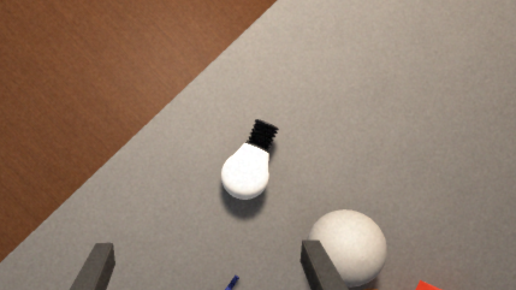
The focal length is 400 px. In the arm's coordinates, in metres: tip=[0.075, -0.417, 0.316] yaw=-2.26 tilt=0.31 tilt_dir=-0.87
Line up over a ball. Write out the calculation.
Ball: pixel (351, 244)
Where the gripper would land: (193, 184)
Offset right in the image ≈ 0.139 m
Offset up in the image ≈ -0.050 m
Image right, in the arm's axes = (cos(yaw), sin(yaw)) = (cos(-2.26), sin(-2.26)) = (-0.636, -0.772)
Image up, in the arm's axes = (-sin(yaw), cos(yaw)) = (0.772, -0.636)
Move = offset right × image right + offset up × image up = 0.139 × (-0.636, -0.772) + (-0.050) × (0.772, -0.636) = (-0.127, -0.076) m
Goal = tip + move = (0.075, -0.417) + (-0.127, -0.076) = (-0.052, -0.493) m
Length of the move = √((-0.127)² + (-0.076)²) = 0.148 m
Lined up before moving (within 0.02 m)? 0.148 ≥ 0.02, so no
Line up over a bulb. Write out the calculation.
Bulb: pixel (249, 164)
Where the gripper would land: (193, 184)
Offset right in the image ≈ 0.051 m
Offset up in the image ≈ 0.021 m
Image right, in the arm's axes = (cos(yaw), sin(yaw)) = (cos(-2.26), sin(-2.26)) = (-0.636, -0.772)
Image up, in the arm's axes = (-sin(yaw), cos(yaw)) = (0.772, -0.636)
Move = offset right × image right + offset up × image up = 0.051 × (-0.636, -0.772) + 0.021 × (0.772, -0.636) = (-0.016, -0.053) m
Goal = tip + move = (0.075, -0.417) + (-0.016, -0.053) = (0.059, -0.470) m
Length of the move = √((-0.016)² + (-0.053)²) = 0.055 m
Lined up before moving (within 0.02 m)? 0.055 ≥ 0.02, so no
